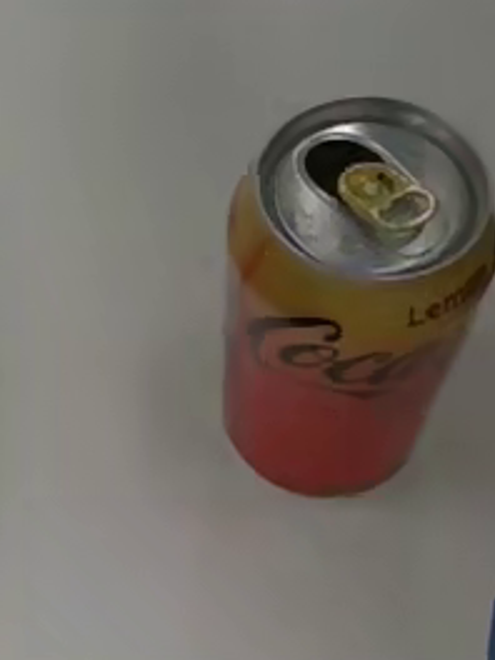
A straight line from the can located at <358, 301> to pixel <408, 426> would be 72 millimeters long.
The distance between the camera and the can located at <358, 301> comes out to 226 millimeters.
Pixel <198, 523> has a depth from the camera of 314 millimeters.
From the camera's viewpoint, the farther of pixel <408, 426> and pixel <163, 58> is pixel <163, 58>.
